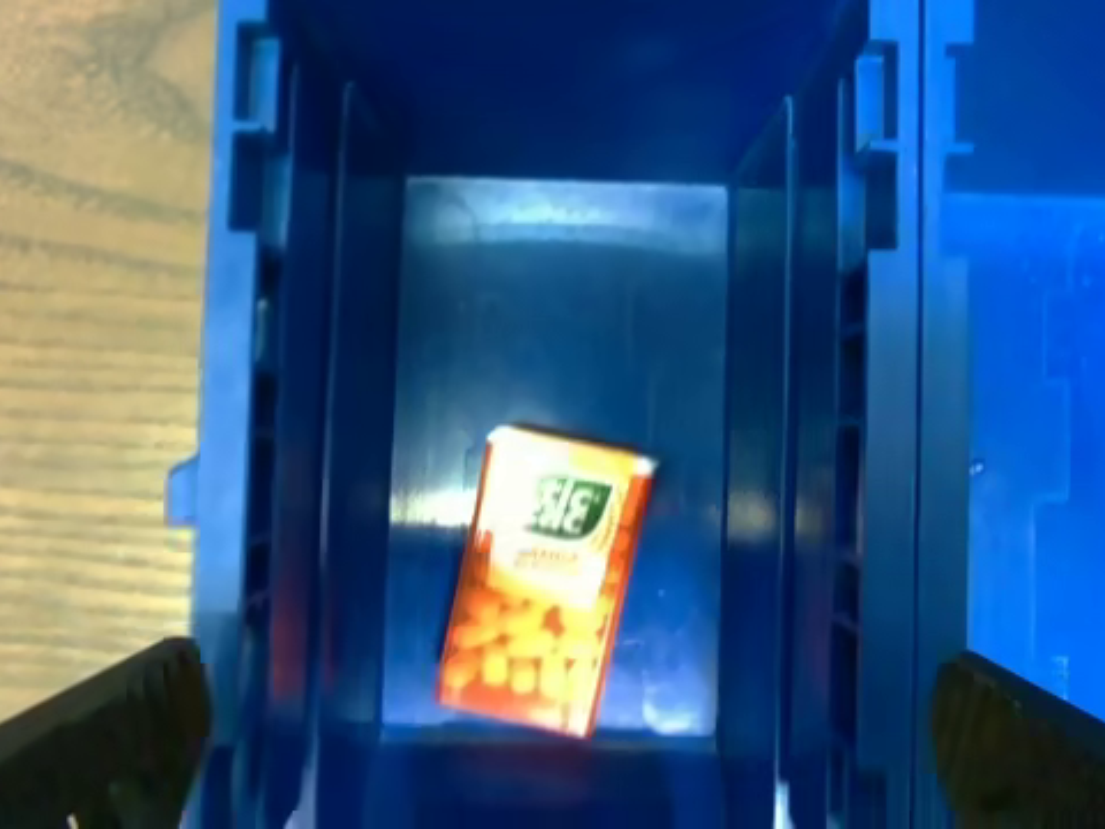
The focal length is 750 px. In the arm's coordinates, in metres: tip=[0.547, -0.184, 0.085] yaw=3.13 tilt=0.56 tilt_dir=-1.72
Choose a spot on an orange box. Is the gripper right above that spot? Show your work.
Orange box: at (565, 487)
Where the gripper would land: (547, 607)
Error right in the image ≈ 0.003 m
Error up in the image ≈ 0.026 m
Image right, in the arm's axes = (cos(yaw), sin(yaw)) = (cos(3.13), sin(3.13)) = (-1.000, 0.012)
Image up, in the arm's axes = (-sin(yaw), cos(yaw)) = (-0.012, -1.000)
Move = error right × image right + error up × image up = 0.003 × (-1.000, 0.012) + 0.026 × (-0.012, -1.000) = (-0.003, -0.026) m
Goal = tip + move = (0.547, -0.184) + (-0.003, -0.026) = (0.544, -0.210) m
Distance to move = √((-0.003)² + (-0.026)²) = 0.026 m
Lined up (within 0.02 m)? 0.026 ≥ 0.02, so no
